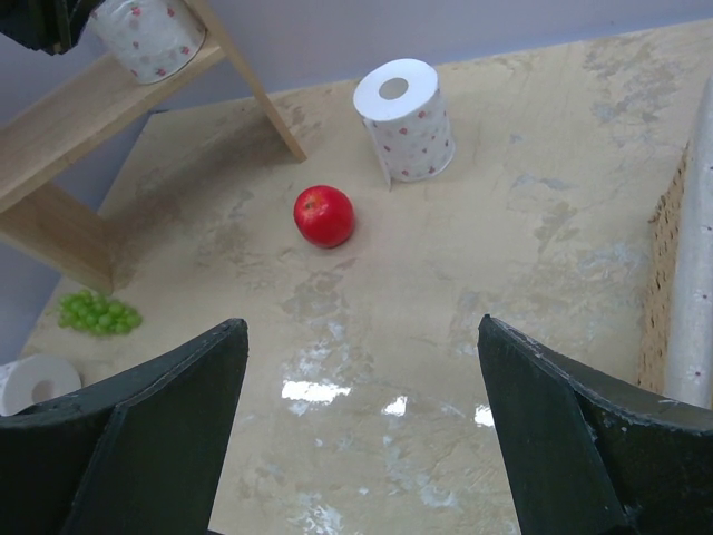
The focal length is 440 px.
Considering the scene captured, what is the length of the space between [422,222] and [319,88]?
37.8 centimetres

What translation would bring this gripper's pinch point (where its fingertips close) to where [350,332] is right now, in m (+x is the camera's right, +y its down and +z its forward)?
(-0.017, 0.052, 0.375)

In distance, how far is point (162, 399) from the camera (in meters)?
0.087

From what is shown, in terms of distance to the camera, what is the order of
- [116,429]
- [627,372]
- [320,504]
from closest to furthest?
[116,429], [627,372], [320,504]

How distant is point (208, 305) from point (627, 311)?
1.707ft

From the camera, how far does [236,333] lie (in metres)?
0.136

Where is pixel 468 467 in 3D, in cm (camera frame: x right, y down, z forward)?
(9.8, 18.3, 41.3)

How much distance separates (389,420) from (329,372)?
0.303ft

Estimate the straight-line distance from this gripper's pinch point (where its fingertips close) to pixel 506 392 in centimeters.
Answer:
5.2

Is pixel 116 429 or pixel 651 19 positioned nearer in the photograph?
pixel 116 429

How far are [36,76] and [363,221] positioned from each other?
70.5cm

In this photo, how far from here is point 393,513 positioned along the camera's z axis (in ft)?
1.367

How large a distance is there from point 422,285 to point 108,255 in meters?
0.571

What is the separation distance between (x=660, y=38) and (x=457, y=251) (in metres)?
0.405

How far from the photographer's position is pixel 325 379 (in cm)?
50.7

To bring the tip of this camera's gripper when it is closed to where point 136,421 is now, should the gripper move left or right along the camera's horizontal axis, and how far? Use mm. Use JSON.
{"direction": "left", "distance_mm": 39}

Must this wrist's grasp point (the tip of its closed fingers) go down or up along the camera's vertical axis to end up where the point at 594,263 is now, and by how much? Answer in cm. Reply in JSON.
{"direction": "up", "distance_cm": 2.9}

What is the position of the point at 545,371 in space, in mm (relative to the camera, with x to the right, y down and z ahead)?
(39, 21, 95)

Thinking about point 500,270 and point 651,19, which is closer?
point 500,270

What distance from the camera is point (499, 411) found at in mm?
126

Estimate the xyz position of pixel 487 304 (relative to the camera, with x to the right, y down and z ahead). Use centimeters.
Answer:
(13.4, 3.4, 48.3)

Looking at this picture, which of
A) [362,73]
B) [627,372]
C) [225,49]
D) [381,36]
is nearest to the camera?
[627,372]

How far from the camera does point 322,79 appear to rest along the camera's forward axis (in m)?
0.793

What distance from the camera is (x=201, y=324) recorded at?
61.1 cm

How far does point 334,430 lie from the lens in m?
0.475

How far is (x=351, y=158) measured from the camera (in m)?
0.666

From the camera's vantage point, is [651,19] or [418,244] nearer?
[418,244]
